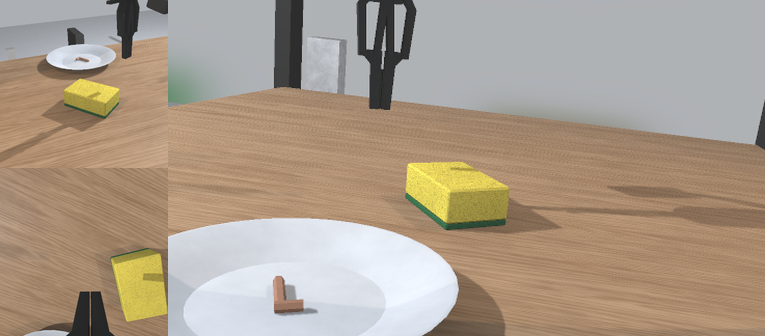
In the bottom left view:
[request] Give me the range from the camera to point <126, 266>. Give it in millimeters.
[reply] 179 millimeters.
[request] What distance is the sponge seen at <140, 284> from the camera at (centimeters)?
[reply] 18.4 centimeters.
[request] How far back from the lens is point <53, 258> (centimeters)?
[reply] 22.5 centimeters.
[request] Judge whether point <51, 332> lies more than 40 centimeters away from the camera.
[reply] Nope.
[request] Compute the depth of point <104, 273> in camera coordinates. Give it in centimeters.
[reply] 22.7 centimeters.
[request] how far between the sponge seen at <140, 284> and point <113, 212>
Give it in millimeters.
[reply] 122 millimeters.
